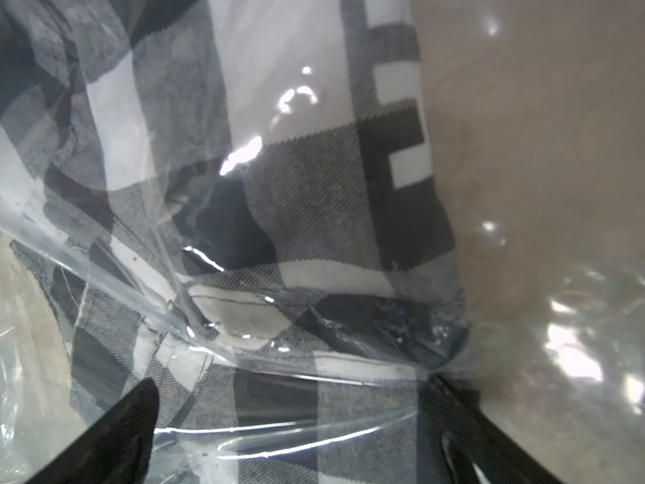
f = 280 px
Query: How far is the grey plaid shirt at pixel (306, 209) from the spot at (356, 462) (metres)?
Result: 0.090
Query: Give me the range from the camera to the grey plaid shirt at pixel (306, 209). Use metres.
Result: 0.085
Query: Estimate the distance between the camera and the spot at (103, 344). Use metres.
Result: 0.135
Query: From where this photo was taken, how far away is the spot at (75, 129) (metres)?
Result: 0.099
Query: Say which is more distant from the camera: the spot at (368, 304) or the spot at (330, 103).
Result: spot at (368, 304)
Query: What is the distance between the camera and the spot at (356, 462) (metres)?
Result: 0.108
